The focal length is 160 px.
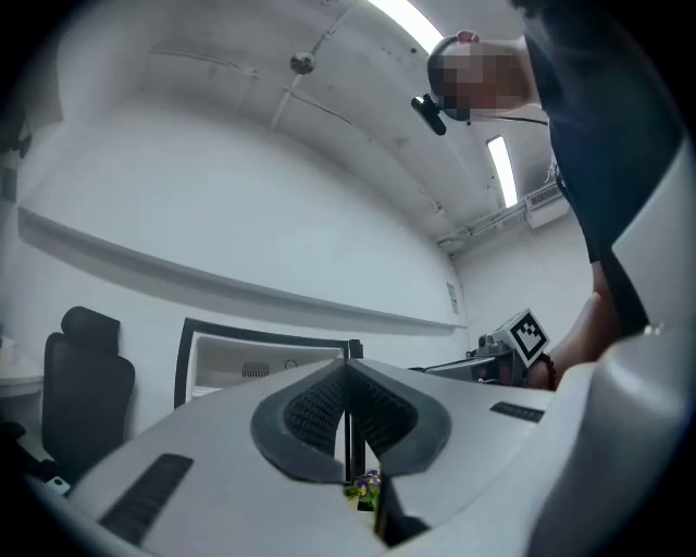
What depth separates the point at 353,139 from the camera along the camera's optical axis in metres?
1.337

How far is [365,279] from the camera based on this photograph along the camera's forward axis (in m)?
1.232

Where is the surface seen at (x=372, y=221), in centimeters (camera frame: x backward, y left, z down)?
(-156.2, -24.1, -56.4)

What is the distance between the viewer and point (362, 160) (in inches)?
59.95

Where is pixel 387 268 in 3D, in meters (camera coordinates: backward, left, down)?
(-1.452, -0.357, -0.092)

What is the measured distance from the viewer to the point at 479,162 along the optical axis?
1.377 m

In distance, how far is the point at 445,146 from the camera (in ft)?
4.274

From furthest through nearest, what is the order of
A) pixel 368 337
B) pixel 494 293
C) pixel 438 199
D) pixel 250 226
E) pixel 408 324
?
pixel 494 293, pixel 438 199, pixel 408 324, pixel 368 337, pixel 250 226

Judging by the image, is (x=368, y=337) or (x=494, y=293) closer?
(x=368, y=337)

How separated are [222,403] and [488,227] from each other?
3341 millimetres

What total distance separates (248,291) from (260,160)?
3.188ft

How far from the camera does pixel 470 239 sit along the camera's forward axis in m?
2.489

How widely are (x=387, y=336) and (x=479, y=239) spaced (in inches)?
103.70

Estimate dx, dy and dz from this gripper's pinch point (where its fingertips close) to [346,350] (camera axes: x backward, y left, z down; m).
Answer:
(-0.332, 0.013, 0.152)

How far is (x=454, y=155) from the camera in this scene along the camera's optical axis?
1.367 m

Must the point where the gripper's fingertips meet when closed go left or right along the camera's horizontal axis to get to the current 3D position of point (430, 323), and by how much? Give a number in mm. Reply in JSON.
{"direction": "right", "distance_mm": 915}

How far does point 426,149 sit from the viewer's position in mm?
1364

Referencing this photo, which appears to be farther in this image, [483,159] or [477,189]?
[477,189]

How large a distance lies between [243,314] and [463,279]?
132.16 inches

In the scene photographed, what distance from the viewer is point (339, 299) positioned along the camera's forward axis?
3.356ft

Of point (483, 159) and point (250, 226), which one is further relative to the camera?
point (483, 159)

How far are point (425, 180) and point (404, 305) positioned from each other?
149.1 centimetres

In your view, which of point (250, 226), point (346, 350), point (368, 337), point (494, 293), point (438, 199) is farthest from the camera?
point (494, 293)

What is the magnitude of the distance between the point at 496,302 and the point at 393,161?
8.999 feet

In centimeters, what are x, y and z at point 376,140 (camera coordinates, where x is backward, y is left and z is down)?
(-133.7, -28.5, -136.7)

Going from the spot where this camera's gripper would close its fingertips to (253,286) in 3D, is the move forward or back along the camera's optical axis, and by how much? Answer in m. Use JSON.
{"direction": "forward", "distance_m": 0.639}

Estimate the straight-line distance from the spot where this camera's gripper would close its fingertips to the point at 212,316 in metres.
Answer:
0.837
